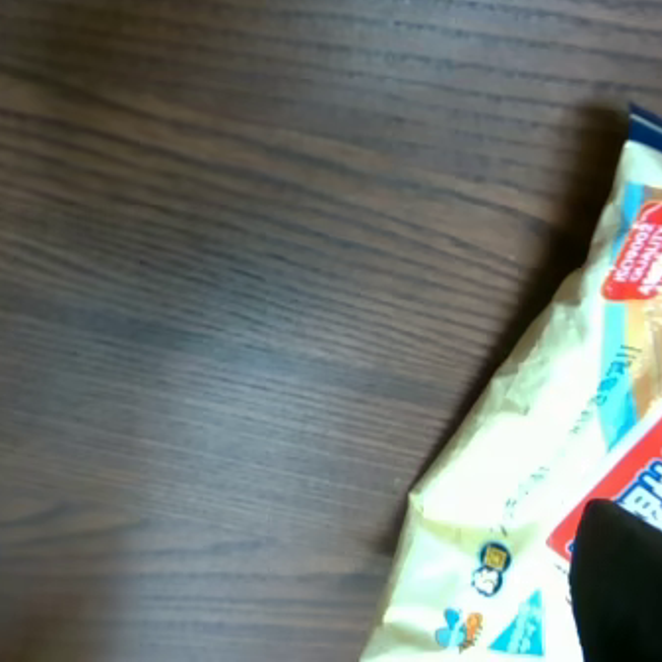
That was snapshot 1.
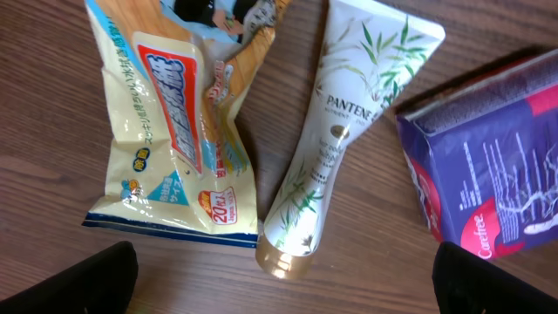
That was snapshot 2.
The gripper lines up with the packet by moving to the right.
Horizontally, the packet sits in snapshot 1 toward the right.
